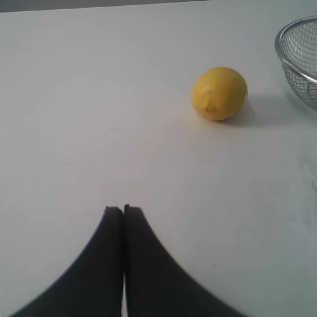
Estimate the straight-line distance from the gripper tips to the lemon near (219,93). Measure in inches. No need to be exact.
10
